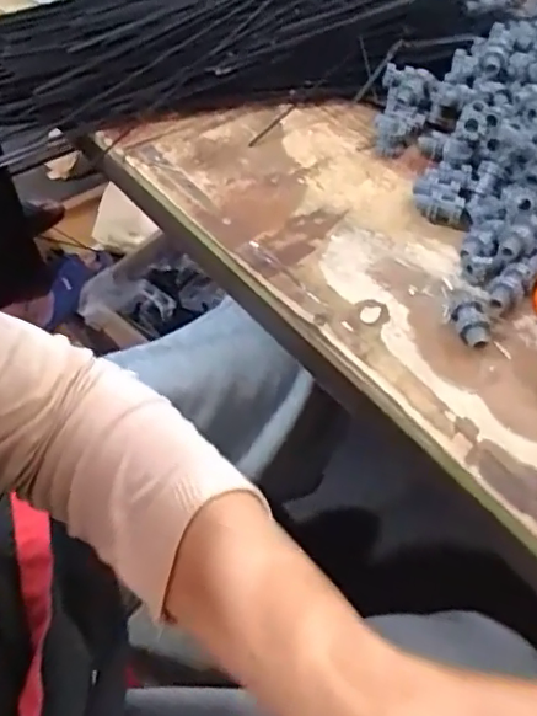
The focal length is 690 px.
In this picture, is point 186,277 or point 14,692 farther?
point 186,277

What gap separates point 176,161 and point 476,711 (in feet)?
1.644

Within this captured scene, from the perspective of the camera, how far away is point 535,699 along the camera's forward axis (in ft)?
0.711

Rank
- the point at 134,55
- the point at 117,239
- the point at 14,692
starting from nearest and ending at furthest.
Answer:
1. the point at 14,692
2. the point at 134,55
3. the point at 117,239

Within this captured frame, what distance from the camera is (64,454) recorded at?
35.4cm

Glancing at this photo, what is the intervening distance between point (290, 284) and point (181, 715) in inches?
11.30

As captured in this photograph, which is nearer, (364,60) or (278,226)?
(278,226)

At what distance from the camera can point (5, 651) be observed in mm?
434

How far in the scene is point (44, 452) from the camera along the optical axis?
36.1cm

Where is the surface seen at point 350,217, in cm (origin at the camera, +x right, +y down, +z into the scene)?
(6.7, -11.6, 55.4)

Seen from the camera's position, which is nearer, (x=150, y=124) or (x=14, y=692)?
(x=14, y=692)

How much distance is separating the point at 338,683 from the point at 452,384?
0.265 meters

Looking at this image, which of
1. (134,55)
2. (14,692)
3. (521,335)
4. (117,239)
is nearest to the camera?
(14,692)

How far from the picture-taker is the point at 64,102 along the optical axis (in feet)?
2.059

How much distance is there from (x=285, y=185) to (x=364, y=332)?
6.85 inches

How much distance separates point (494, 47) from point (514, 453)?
0.411 m

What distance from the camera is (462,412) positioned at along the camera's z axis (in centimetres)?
44.0

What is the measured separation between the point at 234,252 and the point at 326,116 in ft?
0.691

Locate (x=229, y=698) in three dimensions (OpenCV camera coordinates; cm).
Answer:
(-2.3, 20.3, 45.5)

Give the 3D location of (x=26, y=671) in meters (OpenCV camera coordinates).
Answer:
(-0.139, 0.177, 0.432)

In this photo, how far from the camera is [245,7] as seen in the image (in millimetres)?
661

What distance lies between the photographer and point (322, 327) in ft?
1.592

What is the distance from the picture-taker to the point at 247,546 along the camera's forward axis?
271mm
